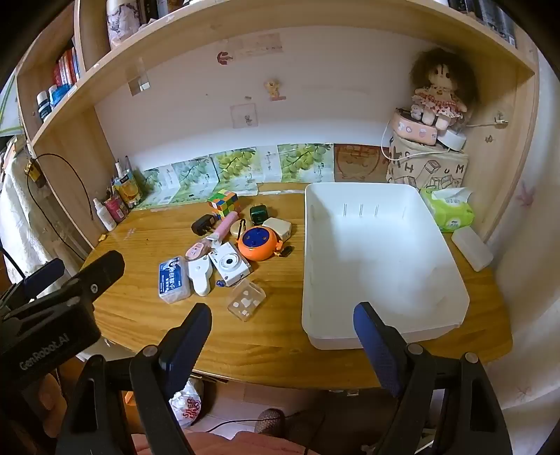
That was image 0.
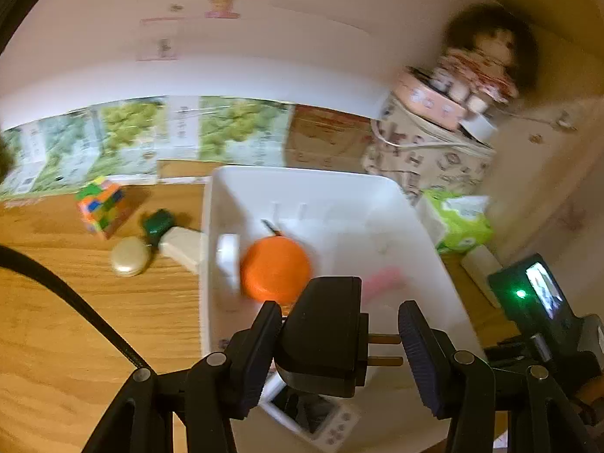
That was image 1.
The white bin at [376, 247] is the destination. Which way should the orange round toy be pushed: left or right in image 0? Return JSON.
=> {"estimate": "right"}
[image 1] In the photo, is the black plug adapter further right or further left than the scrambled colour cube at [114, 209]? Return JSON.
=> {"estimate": "right"}
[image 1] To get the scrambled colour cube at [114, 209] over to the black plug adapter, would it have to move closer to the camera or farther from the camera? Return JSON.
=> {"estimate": "closer"}
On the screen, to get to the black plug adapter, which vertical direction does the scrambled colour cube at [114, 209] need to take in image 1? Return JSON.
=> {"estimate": "down"}
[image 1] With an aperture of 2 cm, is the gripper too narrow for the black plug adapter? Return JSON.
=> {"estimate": true}
